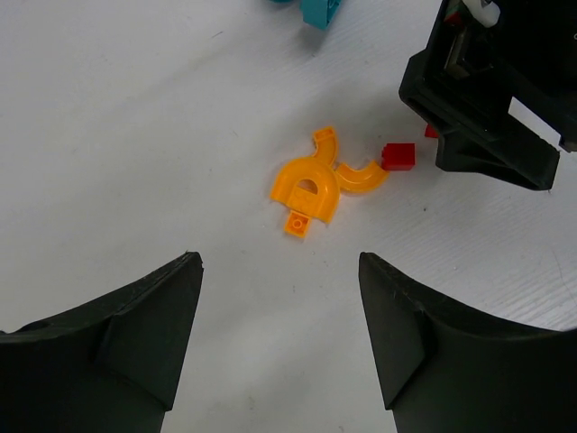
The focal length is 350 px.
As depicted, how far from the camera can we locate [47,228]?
0.28 m

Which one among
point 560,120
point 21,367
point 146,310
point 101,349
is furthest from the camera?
point 560,120

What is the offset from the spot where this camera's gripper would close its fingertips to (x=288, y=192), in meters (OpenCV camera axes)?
(0.004, -0.037, 0.105)

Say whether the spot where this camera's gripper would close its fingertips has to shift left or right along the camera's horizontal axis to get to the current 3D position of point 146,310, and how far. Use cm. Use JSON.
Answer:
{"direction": "left", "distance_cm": 3.4}

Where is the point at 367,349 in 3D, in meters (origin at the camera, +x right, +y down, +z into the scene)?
(0.053, 0.089, 0.244)

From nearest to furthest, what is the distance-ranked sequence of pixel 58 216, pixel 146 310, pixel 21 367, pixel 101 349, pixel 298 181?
1. pixel 21 367
2. pixel 101 349
3. pixel 146 310
4. pixel 298 181
5. pixel 58 216

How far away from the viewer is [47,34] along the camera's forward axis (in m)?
0.30

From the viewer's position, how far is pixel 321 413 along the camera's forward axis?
0.24m

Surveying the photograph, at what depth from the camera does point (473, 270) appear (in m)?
0.24

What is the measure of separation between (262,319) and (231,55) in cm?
20.8

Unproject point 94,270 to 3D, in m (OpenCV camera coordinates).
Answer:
(-0.151, 0.037, 0.269)

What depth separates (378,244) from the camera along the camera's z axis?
253 mm

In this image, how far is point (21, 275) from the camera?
273mm

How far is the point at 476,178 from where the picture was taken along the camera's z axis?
0.25 meters

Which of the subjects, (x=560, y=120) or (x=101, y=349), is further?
(x=560, y=120)

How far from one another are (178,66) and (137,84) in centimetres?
3.6

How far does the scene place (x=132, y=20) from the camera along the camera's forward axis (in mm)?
295

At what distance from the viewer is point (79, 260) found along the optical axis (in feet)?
0.89

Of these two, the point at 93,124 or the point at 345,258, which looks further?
the point at 93,124

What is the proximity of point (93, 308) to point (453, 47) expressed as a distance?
0.16 meters

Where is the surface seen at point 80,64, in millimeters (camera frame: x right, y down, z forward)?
(-177, -132, 293)

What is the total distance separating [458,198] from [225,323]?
0.624 ft

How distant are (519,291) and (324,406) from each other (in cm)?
15.6

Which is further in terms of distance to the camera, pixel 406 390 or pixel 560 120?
pixel 560 120

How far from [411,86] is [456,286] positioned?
15.5cm

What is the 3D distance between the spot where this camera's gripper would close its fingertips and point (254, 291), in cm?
11.4

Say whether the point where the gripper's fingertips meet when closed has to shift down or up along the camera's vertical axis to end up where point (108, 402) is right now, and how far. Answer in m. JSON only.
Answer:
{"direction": "down", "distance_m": 0.024}
